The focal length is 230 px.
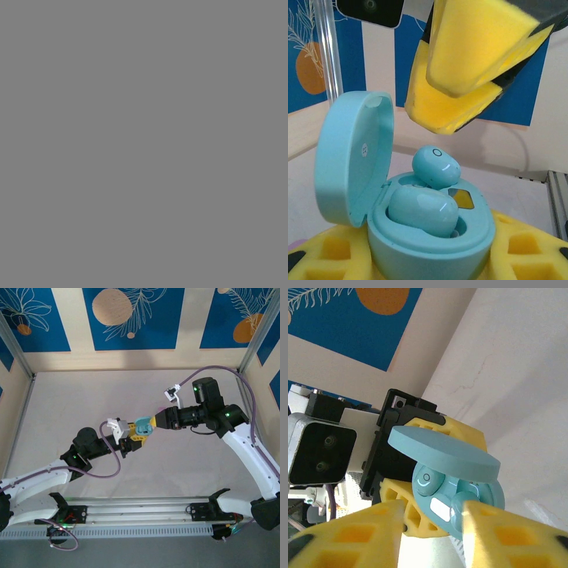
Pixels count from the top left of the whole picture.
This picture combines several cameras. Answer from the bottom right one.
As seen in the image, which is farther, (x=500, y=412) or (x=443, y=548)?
(x=443, y=548)

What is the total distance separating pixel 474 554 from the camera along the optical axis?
7.1 centimetres

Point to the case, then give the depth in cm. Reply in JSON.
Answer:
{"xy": [446, 512], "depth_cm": 11.6}

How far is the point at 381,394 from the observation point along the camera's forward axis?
0.772 m

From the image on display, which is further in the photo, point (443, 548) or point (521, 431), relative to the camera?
point (443, 548)

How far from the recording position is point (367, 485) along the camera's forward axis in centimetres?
18.4

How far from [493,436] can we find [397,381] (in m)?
0.409

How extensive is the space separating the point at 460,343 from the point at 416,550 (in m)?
0.589

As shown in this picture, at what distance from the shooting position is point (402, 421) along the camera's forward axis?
171 millimetres

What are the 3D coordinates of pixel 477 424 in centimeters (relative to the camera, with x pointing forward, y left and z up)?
(53.2, -11.6, 0.9)

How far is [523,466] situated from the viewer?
0.412 metres

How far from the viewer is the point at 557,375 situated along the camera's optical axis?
39.8cm

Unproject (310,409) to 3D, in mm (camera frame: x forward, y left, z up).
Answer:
(151, 78, 12)

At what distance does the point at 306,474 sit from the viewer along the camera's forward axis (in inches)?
5.65

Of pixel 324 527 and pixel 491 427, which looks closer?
pixel 324 527

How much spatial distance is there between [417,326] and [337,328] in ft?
0.767

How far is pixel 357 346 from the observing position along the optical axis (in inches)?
26.18

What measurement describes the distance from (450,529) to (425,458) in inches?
1.73
